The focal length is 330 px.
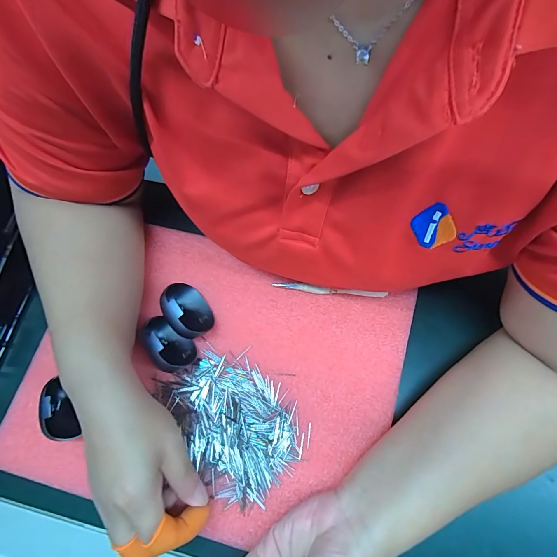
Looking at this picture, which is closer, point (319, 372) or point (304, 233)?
point (304, 233)

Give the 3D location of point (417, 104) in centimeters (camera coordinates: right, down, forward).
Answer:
(6.3, -7.7, 15.3)

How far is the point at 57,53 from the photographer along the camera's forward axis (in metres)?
0.189

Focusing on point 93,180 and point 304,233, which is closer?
point 304,233

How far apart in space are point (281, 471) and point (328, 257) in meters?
0.186

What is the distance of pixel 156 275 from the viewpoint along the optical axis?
35.7cm

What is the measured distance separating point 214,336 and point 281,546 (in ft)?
0.601

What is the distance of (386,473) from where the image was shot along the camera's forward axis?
228mm

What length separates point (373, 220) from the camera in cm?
21.1

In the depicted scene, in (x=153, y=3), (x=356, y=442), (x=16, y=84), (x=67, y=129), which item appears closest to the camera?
(x=153, y=3)

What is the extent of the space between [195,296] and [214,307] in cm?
2.2

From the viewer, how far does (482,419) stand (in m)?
0.217

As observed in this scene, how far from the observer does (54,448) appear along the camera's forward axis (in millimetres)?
297

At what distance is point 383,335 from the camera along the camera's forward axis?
0.303 m

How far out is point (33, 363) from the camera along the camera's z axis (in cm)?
32.8

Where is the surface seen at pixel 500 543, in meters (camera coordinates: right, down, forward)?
(0.183, 0.218, 0.238)

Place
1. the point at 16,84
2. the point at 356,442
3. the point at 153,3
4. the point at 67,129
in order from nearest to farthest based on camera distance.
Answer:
the point at 153,3, the point at 16,84, the point at 67,129, the point at 356,442

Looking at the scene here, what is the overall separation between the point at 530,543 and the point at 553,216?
0.268m

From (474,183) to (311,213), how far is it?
98 millimetres

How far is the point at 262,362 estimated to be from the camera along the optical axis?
30.6cm

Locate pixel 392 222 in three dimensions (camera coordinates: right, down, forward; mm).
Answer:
(72, -34, 206)

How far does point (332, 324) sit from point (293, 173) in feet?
0.503

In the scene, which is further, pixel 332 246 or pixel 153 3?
pixel 332 246
